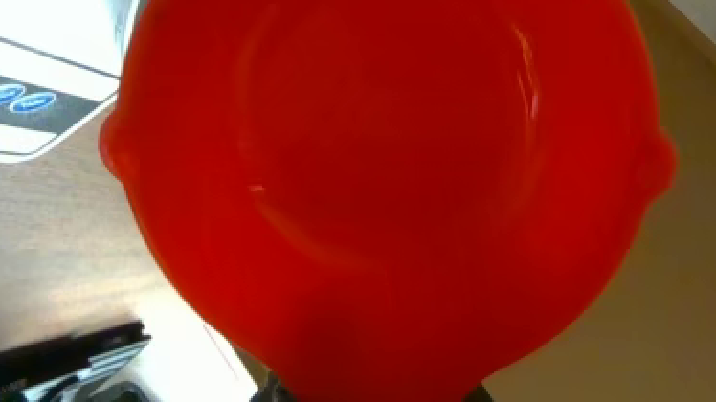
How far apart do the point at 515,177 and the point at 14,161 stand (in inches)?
9.77

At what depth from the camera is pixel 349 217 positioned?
0.251 feet

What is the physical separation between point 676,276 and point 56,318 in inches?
29.39

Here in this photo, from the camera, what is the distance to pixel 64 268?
0.417 metres

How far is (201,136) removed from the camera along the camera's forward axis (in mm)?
75

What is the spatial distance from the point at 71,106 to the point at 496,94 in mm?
217

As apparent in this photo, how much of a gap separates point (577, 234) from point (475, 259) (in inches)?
0.47

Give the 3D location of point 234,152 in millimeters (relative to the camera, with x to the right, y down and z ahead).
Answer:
(-15, -6, 76)

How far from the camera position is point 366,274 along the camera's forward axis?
2.98 inches

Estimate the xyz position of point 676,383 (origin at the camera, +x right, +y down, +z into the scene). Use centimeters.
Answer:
(42.5, 24.3, 81.9)

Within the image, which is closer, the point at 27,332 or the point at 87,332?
the point at 27,332

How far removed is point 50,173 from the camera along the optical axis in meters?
0.314

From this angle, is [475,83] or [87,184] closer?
[475,83]

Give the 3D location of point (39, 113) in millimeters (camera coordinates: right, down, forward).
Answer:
(-120, -33, 238)

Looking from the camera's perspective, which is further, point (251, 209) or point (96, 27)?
point (96, 27)

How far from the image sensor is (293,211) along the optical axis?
3.04 inches

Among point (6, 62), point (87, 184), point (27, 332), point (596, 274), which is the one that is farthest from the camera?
point (27, 332)

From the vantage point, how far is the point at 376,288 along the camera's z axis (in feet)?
0.246

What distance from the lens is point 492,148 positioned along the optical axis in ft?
0.240

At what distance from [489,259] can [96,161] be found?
30.2cm

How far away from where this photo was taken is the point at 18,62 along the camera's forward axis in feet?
0.675

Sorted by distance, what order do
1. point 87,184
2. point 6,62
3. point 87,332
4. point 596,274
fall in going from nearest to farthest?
point 596,274 → point 6,62 → point 87,184 → point 87,332

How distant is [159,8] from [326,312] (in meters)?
0.040
